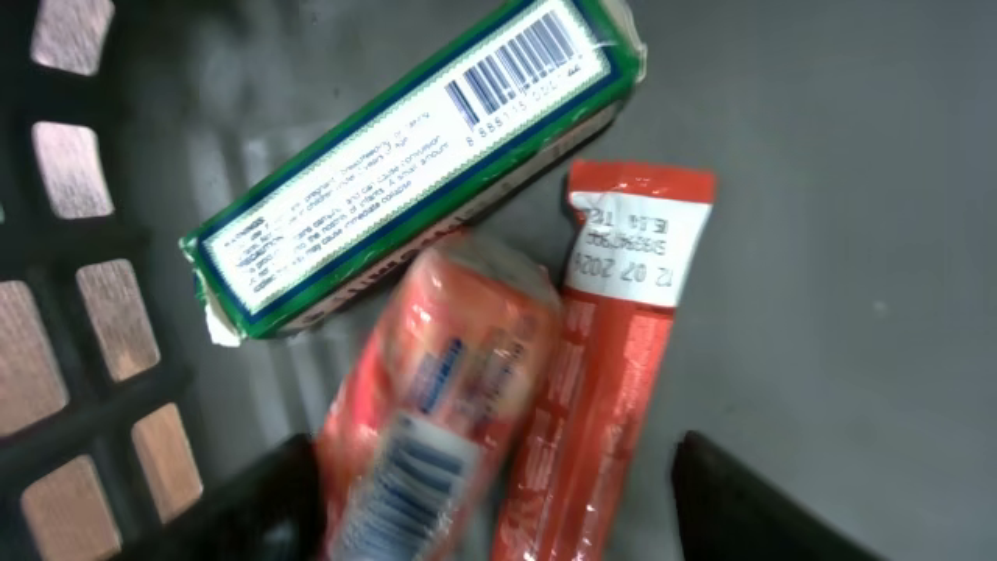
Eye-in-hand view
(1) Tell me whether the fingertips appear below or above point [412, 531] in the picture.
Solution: above
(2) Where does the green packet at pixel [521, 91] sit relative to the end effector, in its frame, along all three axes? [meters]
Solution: 0.005 m to the right; 0.063 m up; 0.028 m forward
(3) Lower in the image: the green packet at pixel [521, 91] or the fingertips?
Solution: the fingertips
